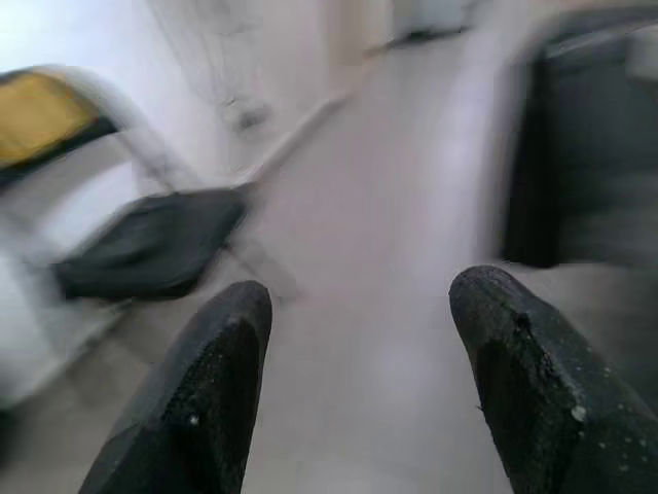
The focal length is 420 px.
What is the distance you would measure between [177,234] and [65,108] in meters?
0.383

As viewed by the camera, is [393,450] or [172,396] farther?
[393,450]

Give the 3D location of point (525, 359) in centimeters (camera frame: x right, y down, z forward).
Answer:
(3.3, 1.9, 6.9)

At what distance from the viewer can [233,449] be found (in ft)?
0.239

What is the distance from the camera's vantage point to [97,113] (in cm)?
100.3

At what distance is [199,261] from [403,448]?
57.6cm

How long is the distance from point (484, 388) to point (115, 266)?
936 mm

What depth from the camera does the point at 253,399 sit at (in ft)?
0.290

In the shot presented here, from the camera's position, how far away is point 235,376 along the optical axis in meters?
0.076

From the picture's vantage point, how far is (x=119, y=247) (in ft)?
2.957

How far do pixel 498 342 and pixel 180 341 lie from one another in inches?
2.32

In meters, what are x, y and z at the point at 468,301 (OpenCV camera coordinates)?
(0.031, 0.013, 0.094)

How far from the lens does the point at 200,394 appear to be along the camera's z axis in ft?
0.208

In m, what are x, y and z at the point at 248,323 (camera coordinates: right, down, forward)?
(-0.016, 0.016, 0.083)

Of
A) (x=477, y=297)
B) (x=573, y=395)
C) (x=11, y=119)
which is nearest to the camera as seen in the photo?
(x=573, y=395)

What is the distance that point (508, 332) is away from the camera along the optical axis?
75 millimetres

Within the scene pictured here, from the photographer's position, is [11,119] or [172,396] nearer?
[172,396]

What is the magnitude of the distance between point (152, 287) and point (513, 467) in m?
0.859

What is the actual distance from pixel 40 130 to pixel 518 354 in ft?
3.508

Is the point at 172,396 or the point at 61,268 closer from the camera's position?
the point at 172,396

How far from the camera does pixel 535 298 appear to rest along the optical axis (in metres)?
0.079

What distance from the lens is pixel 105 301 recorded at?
0.893m

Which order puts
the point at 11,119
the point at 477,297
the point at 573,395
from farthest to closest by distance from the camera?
the point at 11,119
the point at 477,297
the point at 573,395
